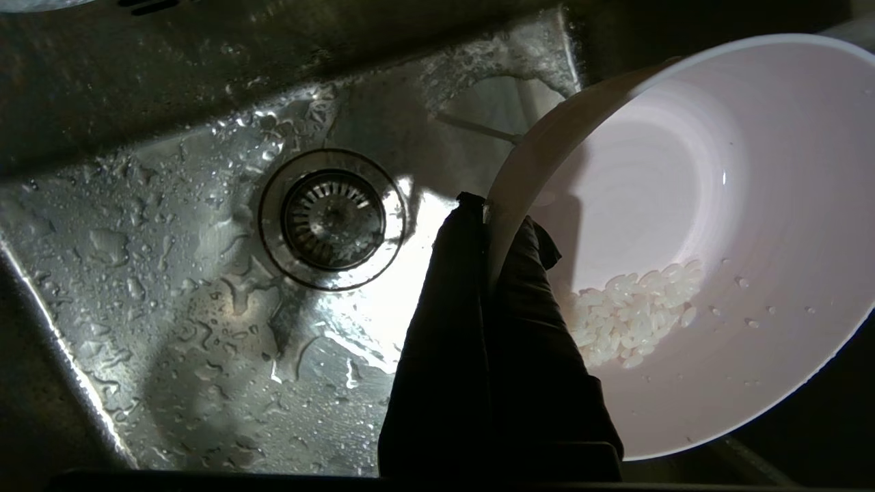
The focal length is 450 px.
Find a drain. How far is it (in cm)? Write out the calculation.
Location: (332, 206)
Opposite edges: (258, 220), (405, 220)
Size in the image = 405 − 258 = 147 px
Actual size ≈ 11.9 cm
Distance from the camera = focal length × actual size ÷ size in the image = 450 × 11.9 ÷ 147 = 36.4 cm
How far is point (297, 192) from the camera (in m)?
0.36
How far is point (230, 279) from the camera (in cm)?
36.7
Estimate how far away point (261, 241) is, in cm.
36.5
